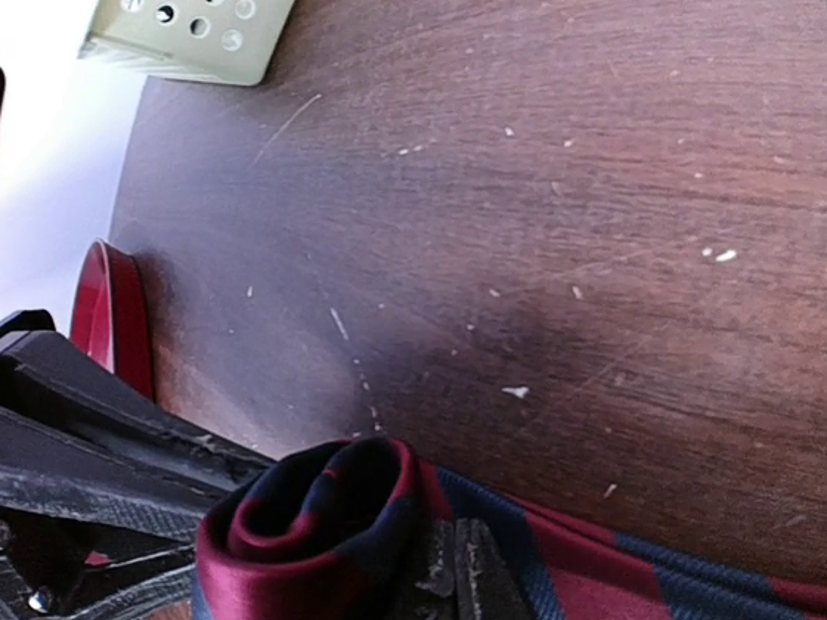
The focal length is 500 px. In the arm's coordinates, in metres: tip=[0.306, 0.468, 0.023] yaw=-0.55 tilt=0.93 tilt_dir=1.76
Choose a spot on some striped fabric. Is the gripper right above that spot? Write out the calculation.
Striped fabric: at (300, 551)
Spot straight below the gripper: (454, 541)
Gap right in the picture ≈ 0.000 m
Gap up in the picture ≈ 0.006 m
Picture right, in the arm's axes = (cos(yaw), sin(yaw)) = (cos(-0.55), sin(-0.55)) = (0.853, -0.523)
Picture up, in the arm's axes = (-sin(yaw), cos(yaw)) = (0.523, 0.853)
Move = gap right × picture right + gap up × picture up = 0.000 × (0.853, -0.523) + 0.006 × (0.523, 0.853) = (0.003, 0.005) m
Goal = tip + move = (0.306, 0.468) + (0.003, 0.005) = (0.309, 0.473) m
Length of the move = √(0.003² + 0.005²) = 0.006 m
Lined up (within 0.02 m)? 0.006 < 0.02, so yes
